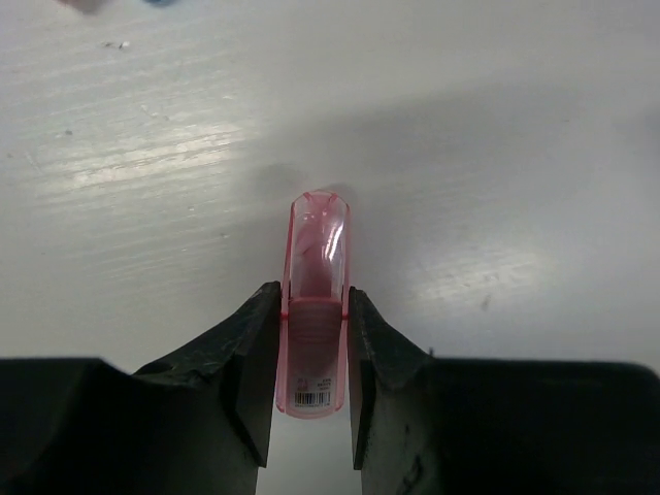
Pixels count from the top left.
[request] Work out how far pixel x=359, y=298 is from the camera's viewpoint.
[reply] 5.0 inches.
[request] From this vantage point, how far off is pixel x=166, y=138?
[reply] 5.8 inches.
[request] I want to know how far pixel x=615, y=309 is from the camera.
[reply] 7.5 inches.
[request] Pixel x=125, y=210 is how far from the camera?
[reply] 6.0 inches.
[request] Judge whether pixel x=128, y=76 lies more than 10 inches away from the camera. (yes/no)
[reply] No.
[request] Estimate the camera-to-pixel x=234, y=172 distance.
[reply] 6.1 inches.
